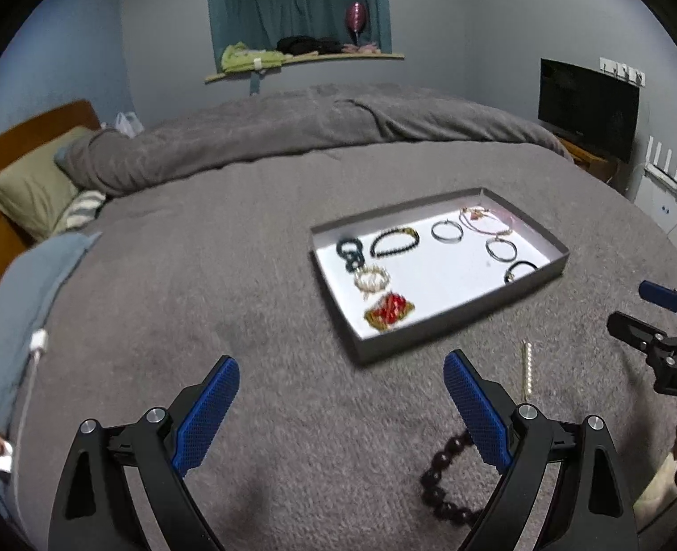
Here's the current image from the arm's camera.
### Locate the shallow grey tray and estimate the distance from the camera (cm).
(x=458, y=320), 23.6 centimeters

### Estimate the distance from the camera to the pearl hair clip. [cm]
19.3 centimeters

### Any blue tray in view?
no

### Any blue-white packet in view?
no

